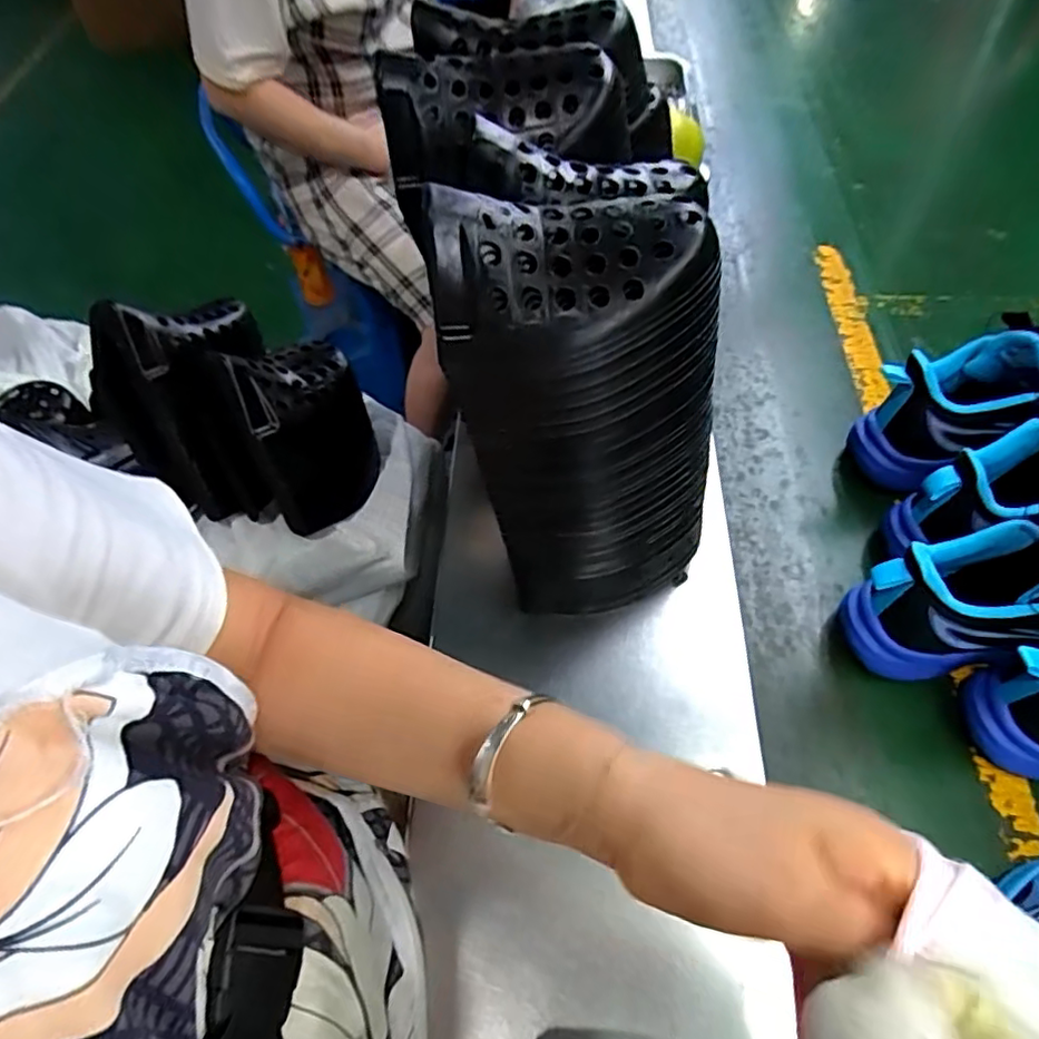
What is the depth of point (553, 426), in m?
0.376
